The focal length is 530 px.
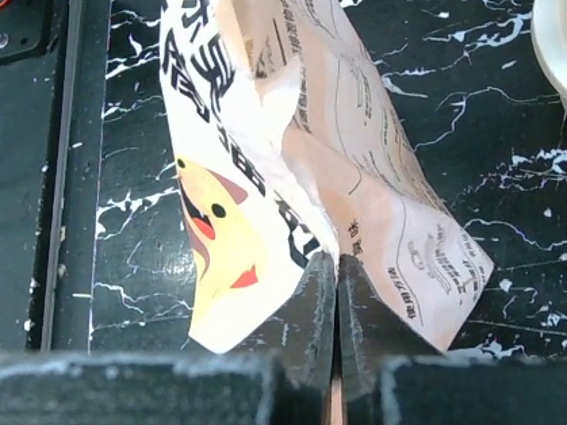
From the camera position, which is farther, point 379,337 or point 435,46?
point 435,46

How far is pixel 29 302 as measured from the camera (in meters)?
0.372

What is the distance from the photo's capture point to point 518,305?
0.907ft

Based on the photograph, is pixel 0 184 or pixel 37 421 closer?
pixel 37 421

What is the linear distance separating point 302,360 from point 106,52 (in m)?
0.412

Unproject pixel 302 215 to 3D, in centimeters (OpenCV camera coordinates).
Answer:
(0.5, 0.1, 13.4)

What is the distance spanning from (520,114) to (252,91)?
0.237 meters

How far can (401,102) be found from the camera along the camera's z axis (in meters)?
0.339

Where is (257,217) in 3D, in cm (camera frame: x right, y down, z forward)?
(-0.7, 0.1, 16.4)

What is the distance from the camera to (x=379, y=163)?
18.8cm

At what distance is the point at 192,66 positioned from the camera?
0.149m

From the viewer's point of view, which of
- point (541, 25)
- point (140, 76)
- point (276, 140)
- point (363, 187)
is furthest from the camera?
point (140, 76)

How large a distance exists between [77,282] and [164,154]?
10.3 centimetres

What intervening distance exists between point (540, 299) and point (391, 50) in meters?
0.188

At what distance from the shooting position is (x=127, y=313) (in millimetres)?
348

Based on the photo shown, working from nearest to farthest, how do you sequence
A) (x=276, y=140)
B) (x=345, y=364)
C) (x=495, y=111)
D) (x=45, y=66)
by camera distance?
1. (x=345, y=364)
2. (x=276, y=140)
3. (x=495, y=111)
4. (x=45, y=66)

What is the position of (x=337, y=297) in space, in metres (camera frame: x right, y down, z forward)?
(0.012, 0.018, 0.114)

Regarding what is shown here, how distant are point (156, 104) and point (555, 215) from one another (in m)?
0.283

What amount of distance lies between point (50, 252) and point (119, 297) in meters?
0.073

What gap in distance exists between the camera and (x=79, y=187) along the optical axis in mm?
400

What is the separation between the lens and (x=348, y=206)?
0.153 meters

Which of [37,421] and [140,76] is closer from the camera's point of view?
[37,421]

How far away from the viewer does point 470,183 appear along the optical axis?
1.006ft
